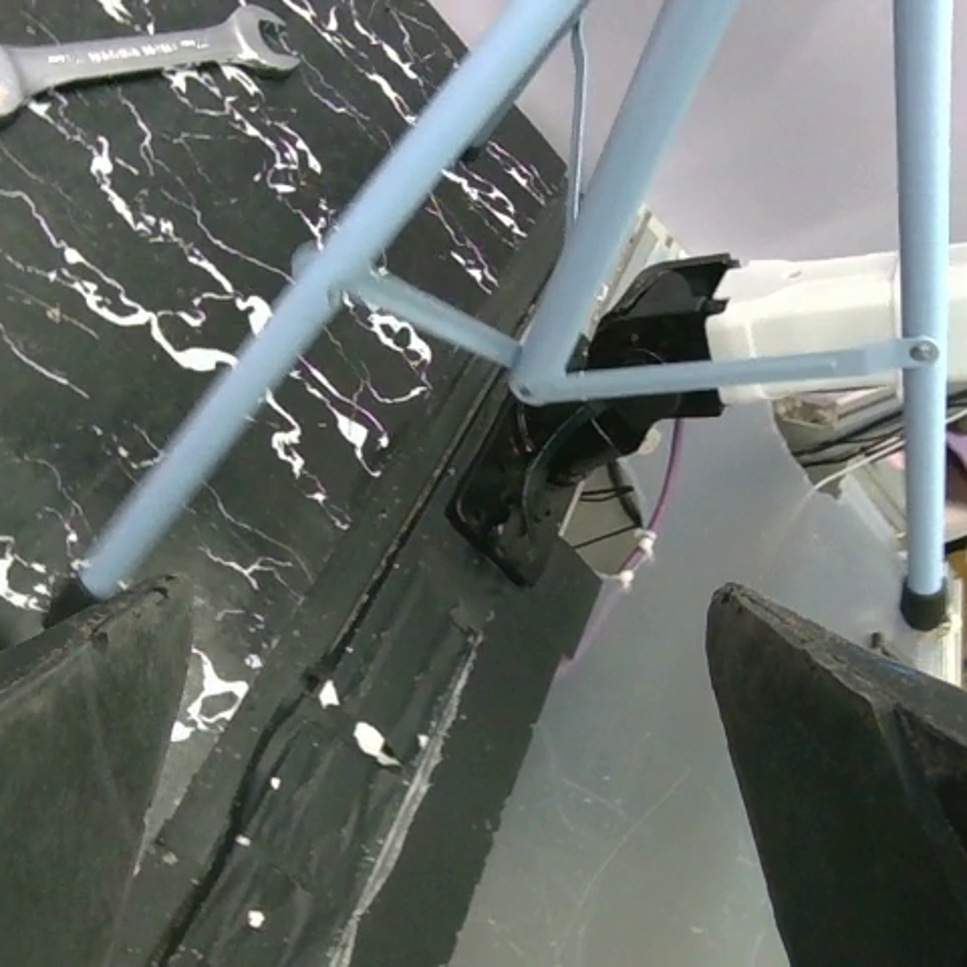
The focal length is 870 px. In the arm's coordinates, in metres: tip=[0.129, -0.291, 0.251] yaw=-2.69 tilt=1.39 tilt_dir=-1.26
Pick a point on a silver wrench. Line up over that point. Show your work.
Silver wrench: pixel (105, 57)
Spot straight below the gripper: (40, 768)
Offset right in the image: about -0.046 m (as if seen from straight overhead; perspective puts the point's pixel right of the landing spot)
Offset up in the image: about 0.332 m
Image right, in the arm's axes = (cos(yaw), sin(yaw)) = (cos(-2.69), sin(-2.69)) = (-0.900, -0.436)
Image up, in the arm's axes = (-sin(yaw), cos(yaw)) = (0.436, -0.900)
Move = offset right * image right + offset up * image up = -0.046 * (-0.900, -0.436) + 0.332 * (0.436, -0.900) = (0.186, -0.279) m
New position = tip + move = (0.129, -0.291) + (0.186, -0.279) = (0.315, -0.570) m
Distance to move = sqrt(0.186^2 + (-0.279)^2) = 0.335 m
Lined up already (within 0.02 m)? 0.335 >= 0.02, so no
